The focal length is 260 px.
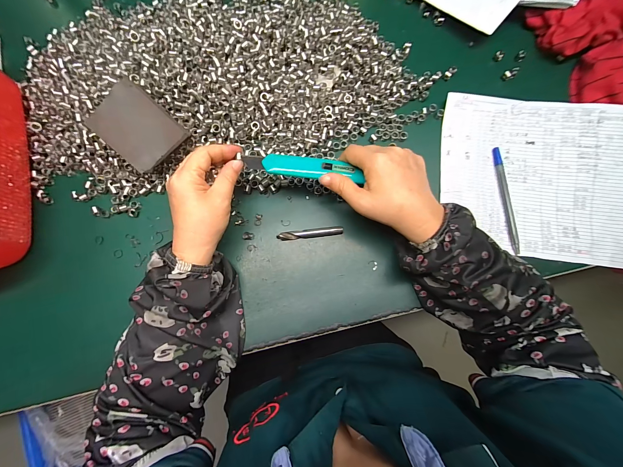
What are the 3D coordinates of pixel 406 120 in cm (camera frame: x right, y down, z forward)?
(12.8, -15.1, 35.3)

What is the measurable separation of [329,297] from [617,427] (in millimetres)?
238

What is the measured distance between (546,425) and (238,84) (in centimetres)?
43.3

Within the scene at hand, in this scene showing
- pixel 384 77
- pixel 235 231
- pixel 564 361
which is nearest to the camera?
pixel 564 361

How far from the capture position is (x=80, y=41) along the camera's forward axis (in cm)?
34.6

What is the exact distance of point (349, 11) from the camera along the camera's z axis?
385 millimetres

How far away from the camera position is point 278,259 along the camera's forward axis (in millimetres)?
322

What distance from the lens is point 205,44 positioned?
0.326m

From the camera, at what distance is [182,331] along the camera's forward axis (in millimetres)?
250

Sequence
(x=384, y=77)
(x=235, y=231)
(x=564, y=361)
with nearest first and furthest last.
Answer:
1. (x=564, y=361)
2. (x=235, y=231)
3. (x=384, y=77)

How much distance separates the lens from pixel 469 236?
24.4 centimetres

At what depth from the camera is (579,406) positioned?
0.630ft

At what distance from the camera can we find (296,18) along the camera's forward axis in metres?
0.355

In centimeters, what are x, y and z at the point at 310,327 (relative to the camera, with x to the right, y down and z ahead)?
(-0.2, 10.9, 30.7)

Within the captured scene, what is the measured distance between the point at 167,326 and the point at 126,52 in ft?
1.081

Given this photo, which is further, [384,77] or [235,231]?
[384,77]

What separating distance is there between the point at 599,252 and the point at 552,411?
25.1 centimetres

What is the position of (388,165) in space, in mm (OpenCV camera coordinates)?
(71, -63, 244)

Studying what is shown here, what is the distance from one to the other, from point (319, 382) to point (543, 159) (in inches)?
15.89

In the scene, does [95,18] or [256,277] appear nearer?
[256,277]

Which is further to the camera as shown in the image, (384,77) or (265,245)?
(384,77)

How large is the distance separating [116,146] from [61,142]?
3.79 inches

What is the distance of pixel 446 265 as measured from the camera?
10.17 inches
